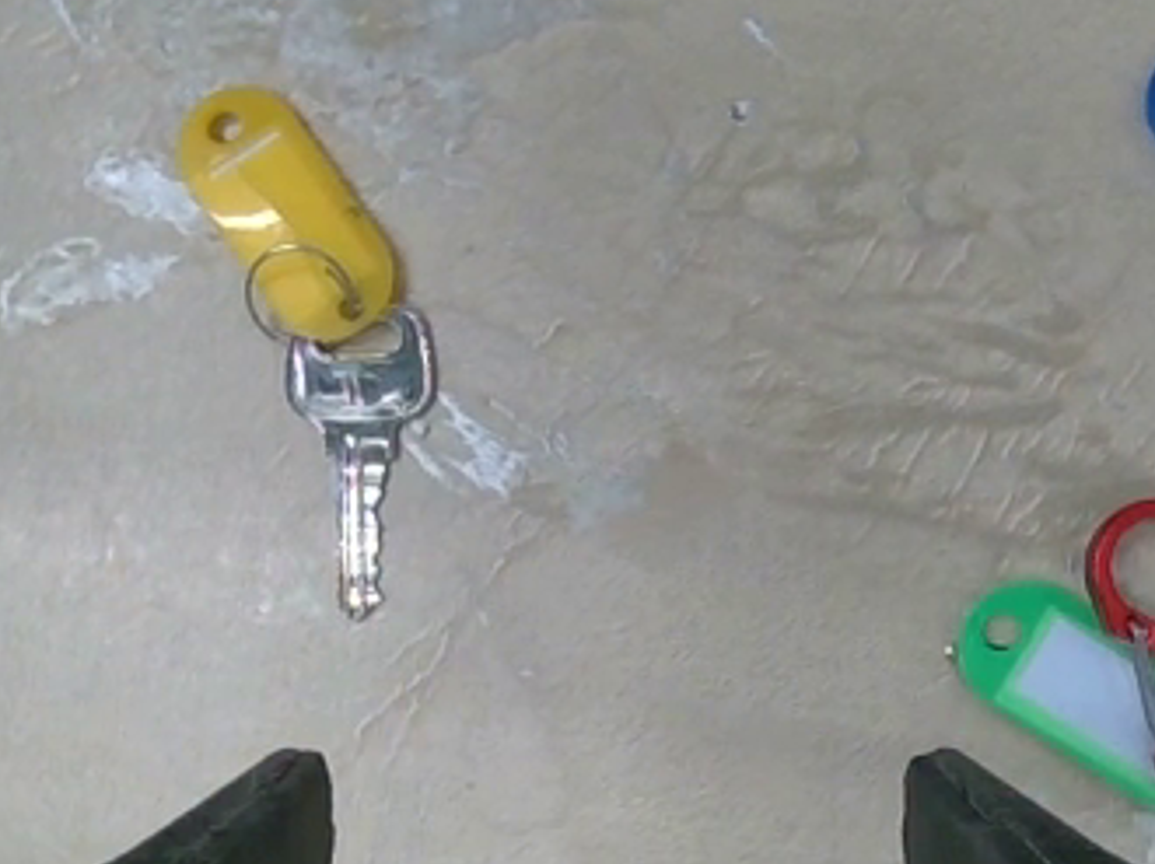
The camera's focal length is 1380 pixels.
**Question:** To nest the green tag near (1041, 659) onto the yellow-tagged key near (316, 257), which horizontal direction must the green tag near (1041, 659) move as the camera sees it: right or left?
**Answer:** Left.

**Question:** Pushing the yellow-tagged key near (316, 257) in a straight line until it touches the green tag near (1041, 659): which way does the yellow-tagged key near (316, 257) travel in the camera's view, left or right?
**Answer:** Right.

